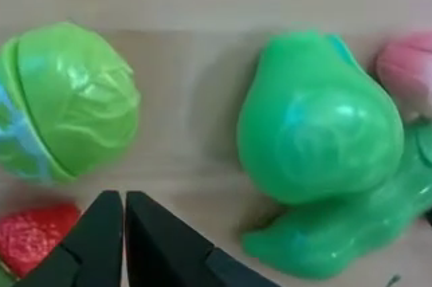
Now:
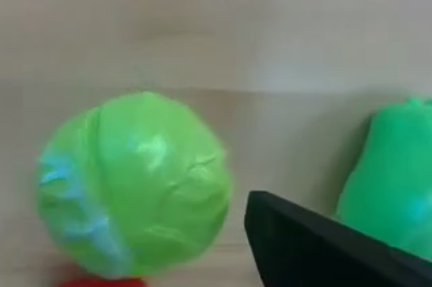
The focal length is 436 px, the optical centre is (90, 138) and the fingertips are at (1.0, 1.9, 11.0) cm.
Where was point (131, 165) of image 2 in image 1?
[43, 74]
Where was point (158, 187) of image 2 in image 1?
[68, 90]
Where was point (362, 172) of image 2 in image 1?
[252, 89]
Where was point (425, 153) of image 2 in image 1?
[295, 66]
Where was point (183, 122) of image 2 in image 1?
[90, 43]
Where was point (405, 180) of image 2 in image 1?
[280, 87]
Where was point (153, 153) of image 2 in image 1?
[63, 64]
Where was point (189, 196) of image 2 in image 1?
[94, 98]
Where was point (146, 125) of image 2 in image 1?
[58, 44]
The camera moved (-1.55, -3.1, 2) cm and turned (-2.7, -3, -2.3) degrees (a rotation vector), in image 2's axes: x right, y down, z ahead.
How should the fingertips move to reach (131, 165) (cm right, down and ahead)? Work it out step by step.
In image 1: (43, 74)
Lens distortion: small
Corrected for the turn = (43, 74) rotated by (2.7, 3, 2.3) degrees = (69, 52)
Disparity in y = 52 - 165 = -113 px
Pixels from centre = 52 - 138 = -86 px
Depth = (focal length * move down - pixels from centre * move ahead) / disparity = (436 * (-3.1) - (-86) * 2) / (-113) = (-1351.6 - (-172)) / (-113) = -1179.6 / (-113) = 10.4 cm
Right of the camera = (x - centre x) * depth / focal length = (131 - 90) * 10.4 / 436 = 1.0 cm
Down from the camera = (y - centre y) * depth / focal length = (165 - 138) * 10.4 / 436 = 0.6 cm
From the fingertips = (right, down, depth) - fingertips = (1.0, 0.6, 10.4) - (1.0, 1.9, 11.0) = (0.0, -1.3, -0.6) cm
Is that point where the fingertips would close? maybe
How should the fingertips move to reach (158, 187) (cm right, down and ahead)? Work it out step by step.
In image 1: (68, 90)
Lens distortion: small
Corrected for the turn = (68, 90) rotated by (2.7, 3, 2.3) degrees = (93, 69)
Disparity in y = 69 - 187 = -118 px
Pixels from centre = 69 - 138 = -69 px
Depth = (focal length * move down - pixels from centre * move ahead) / disparity = (436 * (-3.1) - (-69) * 2) / (-118) = (-1351.6 - (-138)) / (-118) = -1213.6 / (-118) = 10.3 cm
Right of the camera = (x - centre x) * depth / focal length = (158 - 90) * 10.3 / 436 = 1.6 cm
Down from the camera = (y - centre y) * depth / focal length = (187 - 138) * 10.3 / 436 = 1.2 cm
From the fingertips = (right, down, depth) - fingertips = (1.6, 1.2, 10.3) - (1.0, 1.9, 11.0) = (0.6, -0.7, -0.7) cm
Is that point where the fingertips would close? yes
